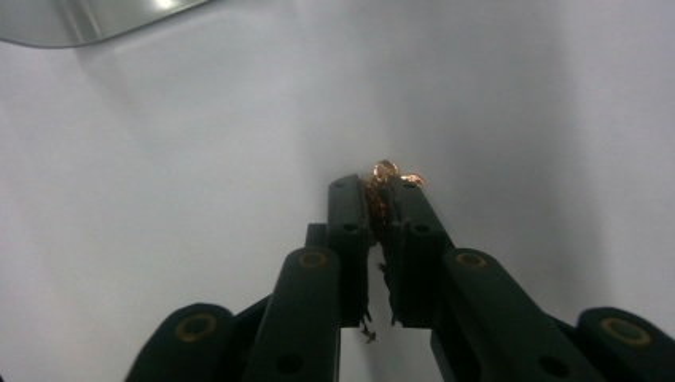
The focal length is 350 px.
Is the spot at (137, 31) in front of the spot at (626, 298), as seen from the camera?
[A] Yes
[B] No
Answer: [A]
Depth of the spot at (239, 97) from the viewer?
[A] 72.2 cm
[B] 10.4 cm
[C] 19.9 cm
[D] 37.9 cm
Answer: [B]
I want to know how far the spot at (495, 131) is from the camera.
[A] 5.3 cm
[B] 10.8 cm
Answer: [B]
